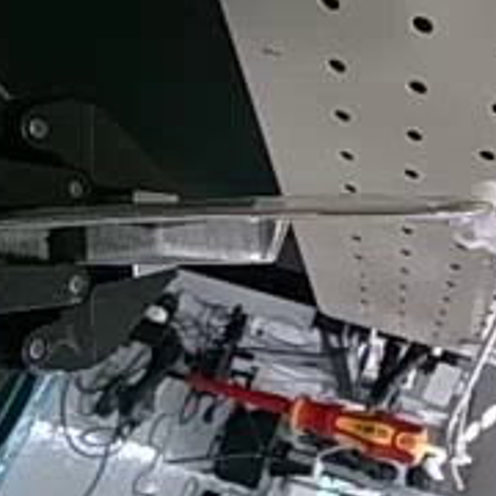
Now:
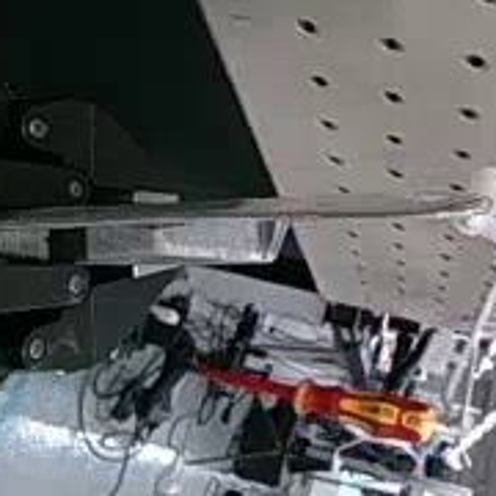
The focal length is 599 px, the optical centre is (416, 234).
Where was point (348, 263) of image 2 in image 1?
[350, 278]
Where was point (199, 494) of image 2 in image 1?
[177, 494]
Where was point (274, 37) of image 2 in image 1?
[303, 72]
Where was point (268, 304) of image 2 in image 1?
[258, 307]
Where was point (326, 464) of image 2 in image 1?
[307, 469]
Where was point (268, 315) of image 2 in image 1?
[256, 317]
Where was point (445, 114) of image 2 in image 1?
[464, 154]
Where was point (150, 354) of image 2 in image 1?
[136, 351]
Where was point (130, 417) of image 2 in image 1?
[113, 413]
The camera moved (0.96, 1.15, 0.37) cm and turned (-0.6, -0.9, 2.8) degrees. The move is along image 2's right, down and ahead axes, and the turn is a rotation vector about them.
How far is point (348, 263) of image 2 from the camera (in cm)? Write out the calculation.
Same point in image 1: (350, 278)
Lens distortion: small
Without the rotation = (350, 278) rotated by (0.6, 0.9, -2.8) degrees = (362, 275)
Shift in x = 362 - 348 = 14 px
Pixels from centre = 362 - 416 = -54 px
Depth = (focal length * move right - pixels from centre * move ahead) / shift = (599 * 0.96 - (-54) * 0.37) / 14 = (575.04 - (-19.98)) / 14 = 595.02 / 14 = 42.5 cm
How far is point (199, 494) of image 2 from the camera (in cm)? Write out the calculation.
Same point in image 1: (177, 494)
Lens distortion: small
Without the rotation = (177, 494) rotated by (0.6, 0.9, -2.8) degrees = (202, 496)
Shift in x = 202 - 199 = 3 px, too small to triangulate
Depth by eye ~ 350.6 cm
